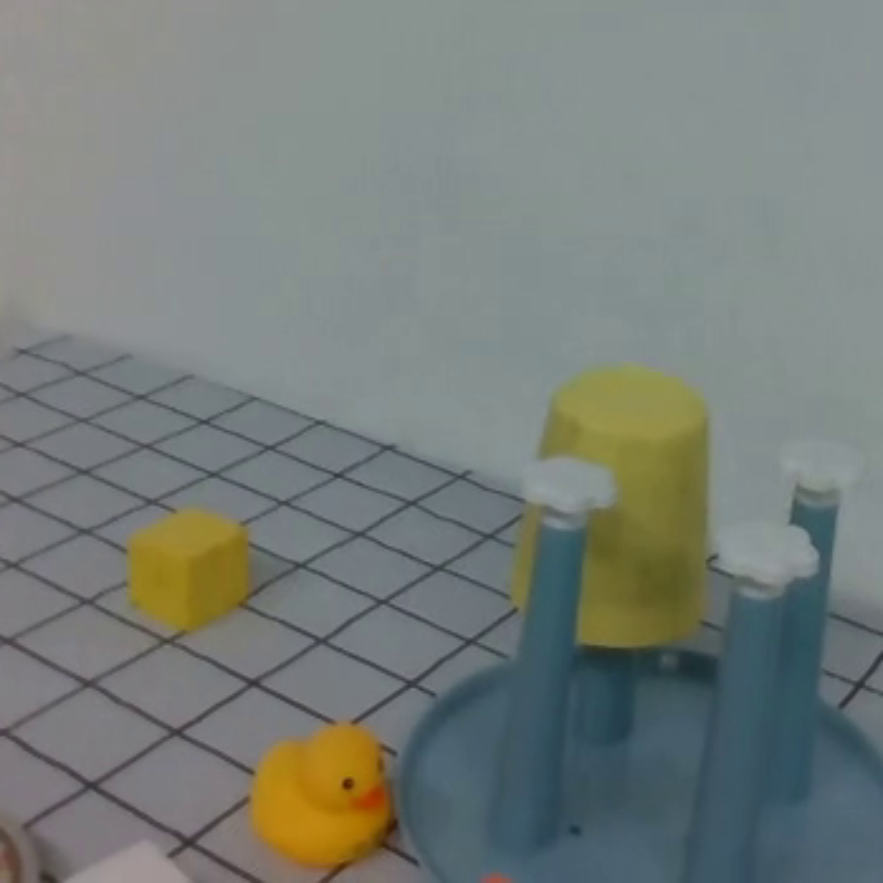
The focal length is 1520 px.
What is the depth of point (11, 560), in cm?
58.9
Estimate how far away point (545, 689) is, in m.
0.448
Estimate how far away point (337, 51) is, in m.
0.677
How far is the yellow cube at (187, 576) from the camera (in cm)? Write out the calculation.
Physical size ≈ 4.4 cm
Edge pixels: (187, 509), (187, 628)
Size in pixels = 628 − 509 = 119 px
Distance = focal length × physical size ÷ size in pixels = 1520 × 4.4 ÷ 119 = 56.2 cm
